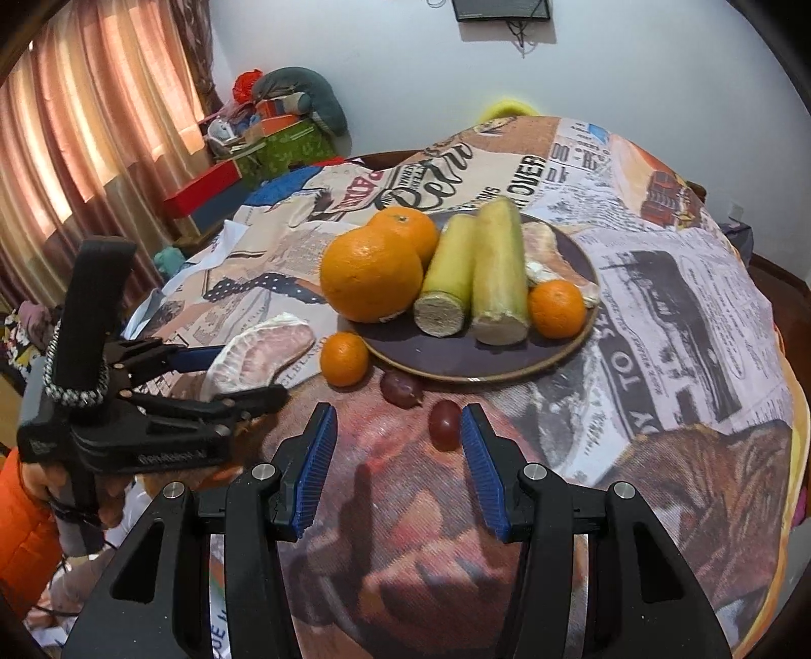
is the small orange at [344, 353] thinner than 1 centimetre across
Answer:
No.
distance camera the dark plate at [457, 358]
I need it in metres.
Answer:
0.194 metres.
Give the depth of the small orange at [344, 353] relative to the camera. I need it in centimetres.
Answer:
18.3 centimetres.
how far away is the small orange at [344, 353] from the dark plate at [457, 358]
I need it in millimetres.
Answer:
69 millimetres.
